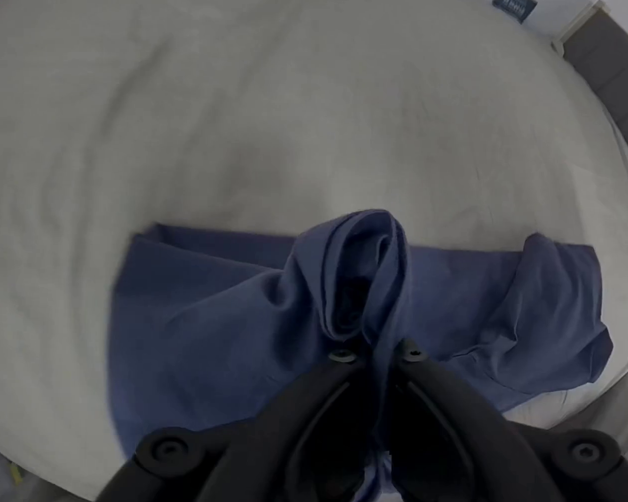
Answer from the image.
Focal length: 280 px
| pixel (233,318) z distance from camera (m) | 0.143 |
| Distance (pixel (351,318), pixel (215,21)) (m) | 0.327 |
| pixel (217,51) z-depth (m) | 0.226 |
